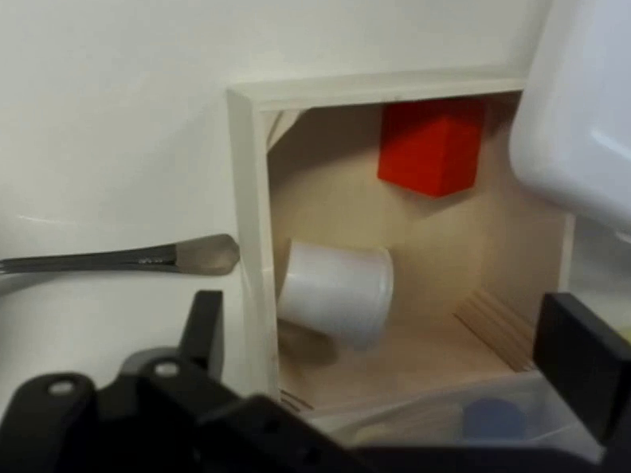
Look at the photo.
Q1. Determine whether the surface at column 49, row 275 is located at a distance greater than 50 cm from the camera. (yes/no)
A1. no

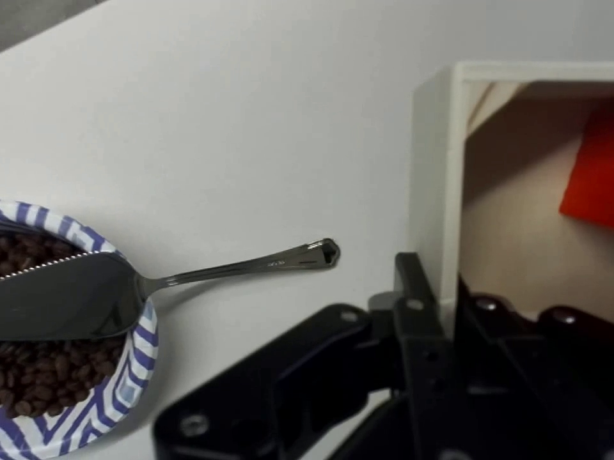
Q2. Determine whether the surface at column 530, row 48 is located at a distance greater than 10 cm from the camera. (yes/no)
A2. yes

